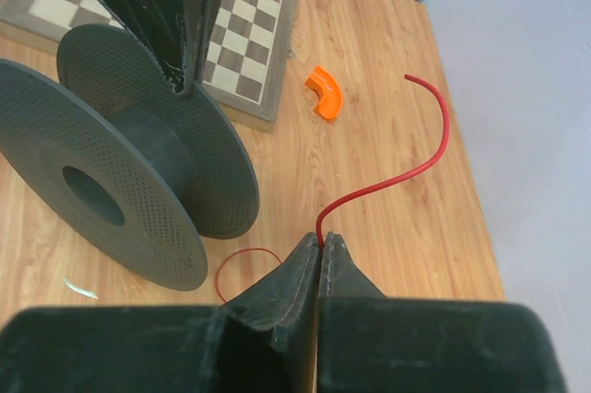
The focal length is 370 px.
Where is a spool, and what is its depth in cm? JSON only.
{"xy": [125, 152], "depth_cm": 19.3}
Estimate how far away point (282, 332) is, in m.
0.058
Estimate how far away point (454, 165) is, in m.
0.655
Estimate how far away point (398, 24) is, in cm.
71.4
